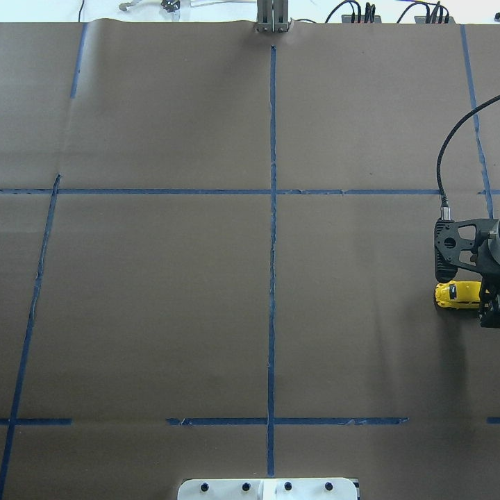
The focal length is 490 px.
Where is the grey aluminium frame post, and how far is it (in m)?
(272, 16), 0.991 m
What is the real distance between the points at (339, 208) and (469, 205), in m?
0.24
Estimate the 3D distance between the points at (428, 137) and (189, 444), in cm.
69.8
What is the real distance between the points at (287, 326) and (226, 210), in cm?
24.0
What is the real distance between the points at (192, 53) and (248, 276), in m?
0.51
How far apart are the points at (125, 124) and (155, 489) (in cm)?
64.9
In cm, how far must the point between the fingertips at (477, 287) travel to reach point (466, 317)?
7.4
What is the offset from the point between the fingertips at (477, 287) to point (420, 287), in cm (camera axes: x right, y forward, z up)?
-7.2, 6.6, -0.5
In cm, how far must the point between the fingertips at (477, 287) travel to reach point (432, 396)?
18.6
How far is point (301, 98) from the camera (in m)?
0.97
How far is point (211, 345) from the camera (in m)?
0.80
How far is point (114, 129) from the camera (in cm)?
94.0
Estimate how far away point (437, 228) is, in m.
0.64
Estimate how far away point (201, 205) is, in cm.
89.2
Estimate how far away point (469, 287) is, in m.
0.78
